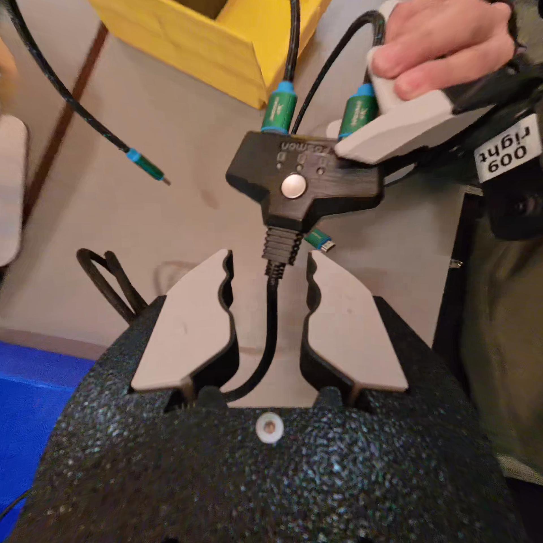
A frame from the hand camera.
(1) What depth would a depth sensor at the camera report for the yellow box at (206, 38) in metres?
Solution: Approx. 0.262 metres
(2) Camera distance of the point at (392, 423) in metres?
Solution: Approx. 0.053 metres
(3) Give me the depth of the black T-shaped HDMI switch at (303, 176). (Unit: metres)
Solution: Approx. 0.134 metres
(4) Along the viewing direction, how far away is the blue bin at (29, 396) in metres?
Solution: Approx. 0.294 metres
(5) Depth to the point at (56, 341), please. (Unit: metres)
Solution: Approx. 0.303 metres
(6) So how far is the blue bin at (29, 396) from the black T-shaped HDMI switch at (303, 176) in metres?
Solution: Approx. 0.427 metres
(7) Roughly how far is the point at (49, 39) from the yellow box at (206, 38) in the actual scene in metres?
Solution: Approx. 0.305 metres
